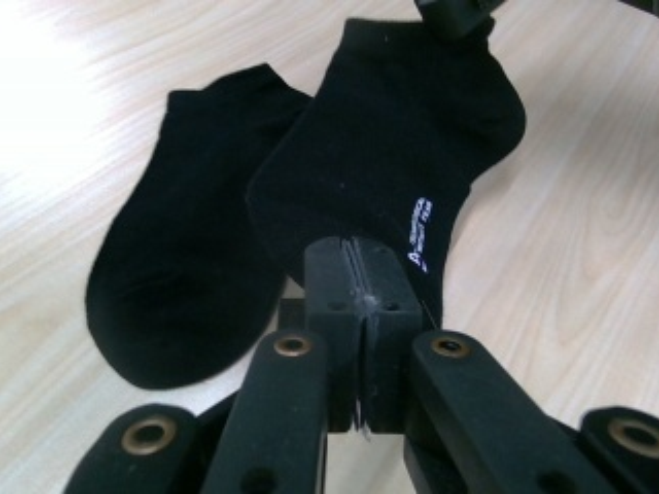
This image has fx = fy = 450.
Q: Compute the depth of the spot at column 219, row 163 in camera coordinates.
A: around 0.229 m
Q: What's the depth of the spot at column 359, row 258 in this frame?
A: around 0.100 m
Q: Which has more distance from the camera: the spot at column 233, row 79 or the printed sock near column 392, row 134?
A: the spot at column 233, row 79
